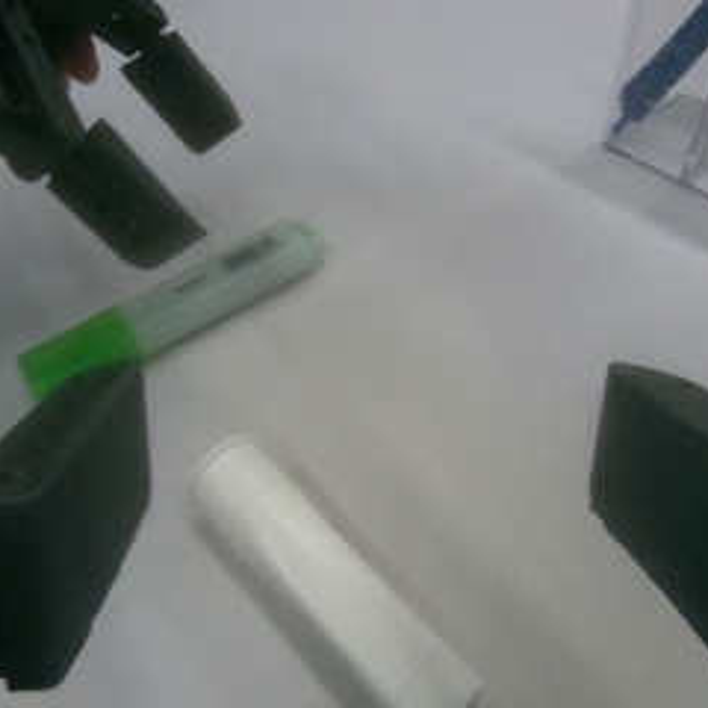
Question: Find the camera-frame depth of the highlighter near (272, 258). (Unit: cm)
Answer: ~24.2 centimetres

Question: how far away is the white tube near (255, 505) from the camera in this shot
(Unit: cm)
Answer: ~16.7 centimetres

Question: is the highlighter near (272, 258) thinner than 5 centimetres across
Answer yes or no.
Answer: Yes

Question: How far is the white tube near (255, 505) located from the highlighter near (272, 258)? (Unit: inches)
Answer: ~4.2 inches

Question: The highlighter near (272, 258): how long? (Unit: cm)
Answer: ~11.7 centimetres

